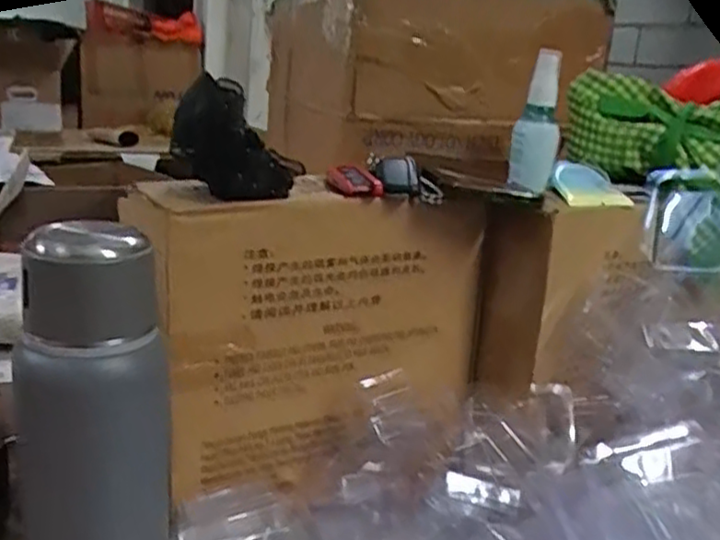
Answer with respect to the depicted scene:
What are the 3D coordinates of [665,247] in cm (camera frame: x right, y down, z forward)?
(26.7, -2.0, 61.8)

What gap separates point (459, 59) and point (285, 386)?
468mm

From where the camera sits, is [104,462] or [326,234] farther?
[326,234]

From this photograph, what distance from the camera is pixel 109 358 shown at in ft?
1.254

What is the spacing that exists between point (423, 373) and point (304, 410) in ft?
0.367

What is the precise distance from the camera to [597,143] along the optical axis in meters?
0.670

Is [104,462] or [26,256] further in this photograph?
[104,462]

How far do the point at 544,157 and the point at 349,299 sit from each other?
21.8 cm

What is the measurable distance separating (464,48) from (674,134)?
0.850ft

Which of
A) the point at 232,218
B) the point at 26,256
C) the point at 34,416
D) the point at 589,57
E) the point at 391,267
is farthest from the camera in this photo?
the point at 589,57

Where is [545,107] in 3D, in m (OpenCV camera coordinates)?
(0.161, -0.141, 0.615)

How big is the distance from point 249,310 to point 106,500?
0.530 ft

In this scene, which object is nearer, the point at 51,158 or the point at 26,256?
the point at 26,256

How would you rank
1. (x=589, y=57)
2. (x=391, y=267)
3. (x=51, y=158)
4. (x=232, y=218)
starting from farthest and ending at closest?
1. (x=51, y=158)
2. (x=589, y=57)
3. (x=391, y=267)
4. (x=232, y=218)

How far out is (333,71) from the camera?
3.402ft

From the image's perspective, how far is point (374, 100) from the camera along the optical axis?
0.802 meters

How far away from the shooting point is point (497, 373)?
0.623 m

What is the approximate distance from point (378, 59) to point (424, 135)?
9.7cm

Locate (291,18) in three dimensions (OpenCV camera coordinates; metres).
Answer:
(-0.102, -0.374, 1.055)

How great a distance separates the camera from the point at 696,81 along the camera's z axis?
2.473 ft

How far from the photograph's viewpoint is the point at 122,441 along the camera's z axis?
17.25 inches

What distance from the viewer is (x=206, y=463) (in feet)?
1.792

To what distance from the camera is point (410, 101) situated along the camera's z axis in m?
0.835
